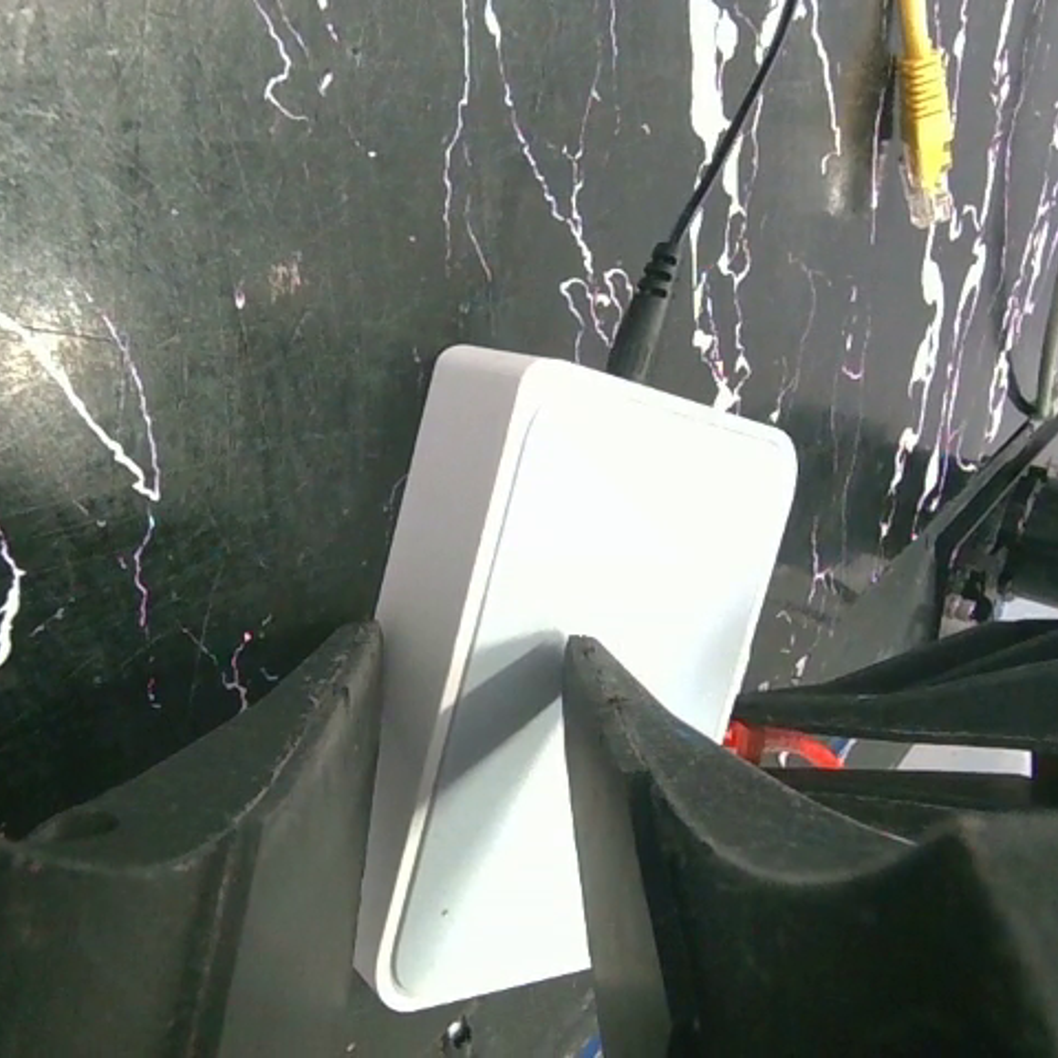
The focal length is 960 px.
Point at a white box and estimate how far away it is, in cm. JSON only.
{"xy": [624, 530], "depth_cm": 15.3}
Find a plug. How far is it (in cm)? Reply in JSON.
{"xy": [924, 166], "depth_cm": 25.0}
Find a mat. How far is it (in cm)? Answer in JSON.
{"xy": [7, 331], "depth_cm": 9.9}
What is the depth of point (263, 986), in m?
0.069
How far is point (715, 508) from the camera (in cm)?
16.6
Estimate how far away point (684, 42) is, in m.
0.174
